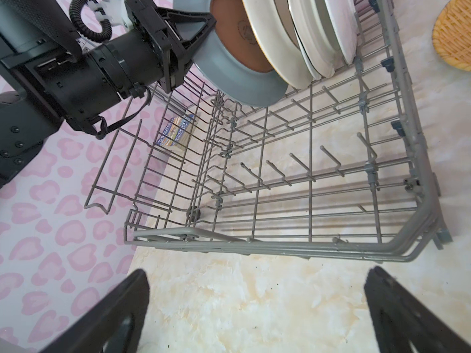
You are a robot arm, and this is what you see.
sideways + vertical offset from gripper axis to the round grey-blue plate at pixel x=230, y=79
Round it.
left: 3 centimeters; up: 3 centimeters
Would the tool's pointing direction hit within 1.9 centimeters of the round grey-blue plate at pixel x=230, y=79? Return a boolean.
false
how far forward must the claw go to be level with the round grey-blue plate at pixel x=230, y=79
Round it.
27 centimeters
